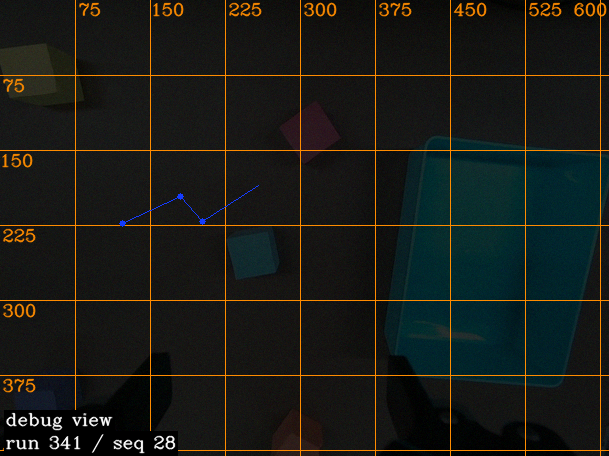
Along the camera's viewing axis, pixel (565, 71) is 53.6 centimetres out.
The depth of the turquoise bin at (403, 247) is 51.9 centimetres.
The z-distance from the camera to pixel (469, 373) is 51.1 centimetres.
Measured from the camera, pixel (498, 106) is 54.2 centimetres away.
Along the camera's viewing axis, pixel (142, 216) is 56.0 centimetres out.
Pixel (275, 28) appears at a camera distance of 52.0 centimetres.
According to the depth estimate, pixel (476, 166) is 55.6 centimetres from the camera.
